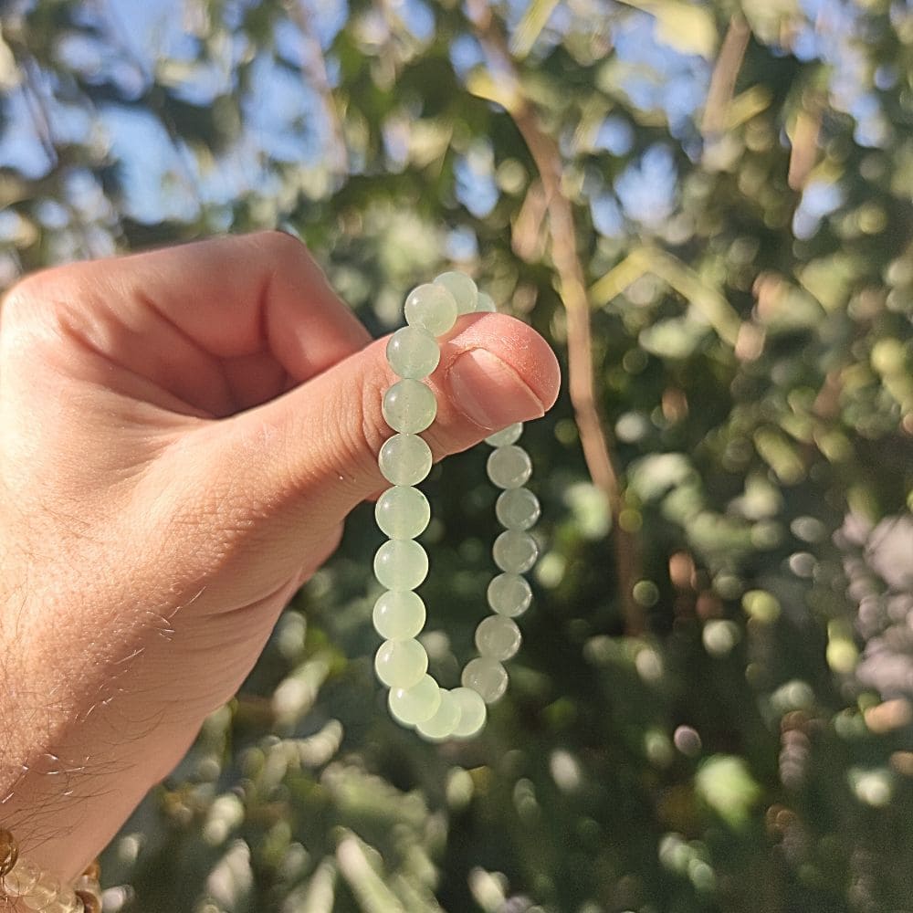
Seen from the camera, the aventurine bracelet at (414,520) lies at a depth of 21.5 centimeters.
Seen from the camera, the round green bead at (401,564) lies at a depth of 21.7 centimeters.
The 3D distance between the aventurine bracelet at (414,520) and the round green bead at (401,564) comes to 0.7 centimeters.
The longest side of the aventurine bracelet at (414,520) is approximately 7.0 centimeters.
